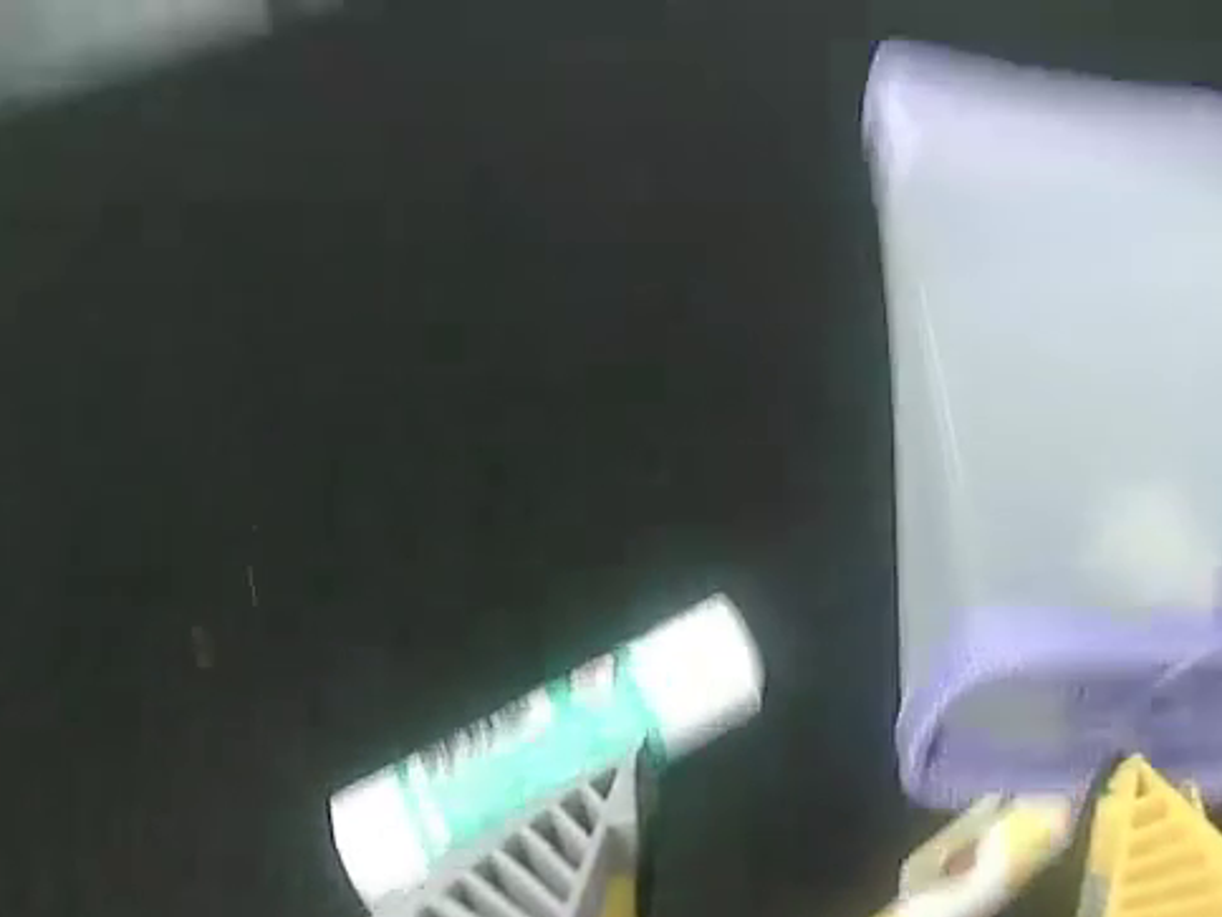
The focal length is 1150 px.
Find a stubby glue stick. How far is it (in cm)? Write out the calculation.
Location: (549, 743)
Endpoints: (342, 861), (756, 644)
Size in pixels = sqrt((756 - 342)^2 + (861 - 644)^2) = 467 px
Actual size: about 9.6 cm
Distance = focal length * actual size / size in pixels = 1150 * 9.6 / 467 = 23.6 cm
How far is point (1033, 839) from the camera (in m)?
0.215
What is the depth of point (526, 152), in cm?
36.4
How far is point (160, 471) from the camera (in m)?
0.301
